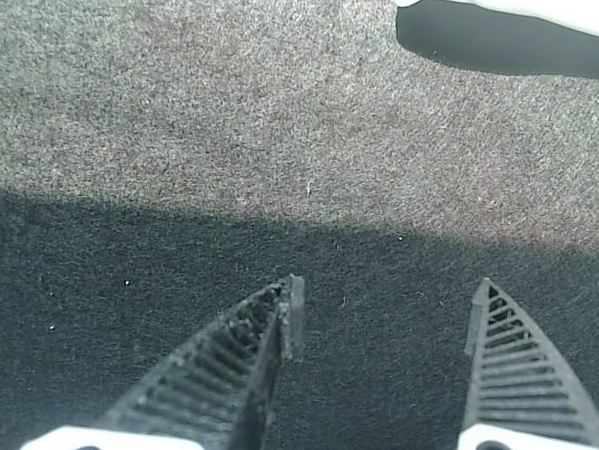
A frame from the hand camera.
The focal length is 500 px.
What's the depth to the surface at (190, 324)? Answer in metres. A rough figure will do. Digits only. 0.21
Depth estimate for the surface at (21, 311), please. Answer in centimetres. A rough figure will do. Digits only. 21
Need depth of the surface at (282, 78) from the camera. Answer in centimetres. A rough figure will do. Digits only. 19
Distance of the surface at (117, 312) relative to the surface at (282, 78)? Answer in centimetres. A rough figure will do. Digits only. 12
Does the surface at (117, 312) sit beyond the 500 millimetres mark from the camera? no
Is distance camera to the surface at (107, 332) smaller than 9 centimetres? no
